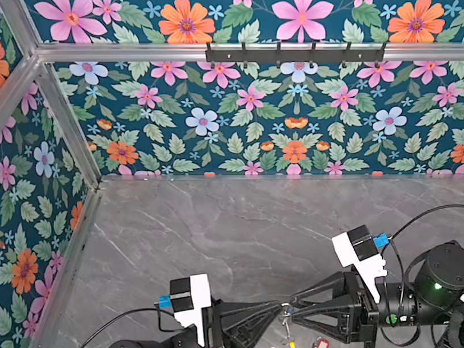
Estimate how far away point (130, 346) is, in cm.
50.0
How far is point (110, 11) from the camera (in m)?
0.889
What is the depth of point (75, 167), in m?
1.186
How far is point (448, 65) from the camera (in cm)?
100.1
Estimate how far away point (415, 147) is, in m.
1.191
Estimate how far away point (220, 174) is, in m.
1.255
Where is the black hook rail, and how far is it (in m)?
(278, 55), 0.934 m
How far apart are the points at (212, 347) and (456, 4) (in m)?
0.848
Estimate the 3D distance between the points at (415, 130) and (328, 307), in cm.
78.8
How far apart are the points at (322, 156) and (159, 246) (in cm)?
52.1
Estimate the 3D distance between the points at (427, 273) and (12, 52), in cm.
94.7
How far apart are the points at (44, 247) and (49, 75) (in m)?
0.412
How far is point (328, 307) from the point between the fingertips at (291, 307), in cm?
5.5
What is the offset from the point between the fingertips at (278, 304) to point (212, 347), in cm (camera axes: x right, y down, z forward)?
-8.1, 4.5, -4.0
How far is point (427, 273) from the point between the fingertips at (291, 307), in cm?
17.6
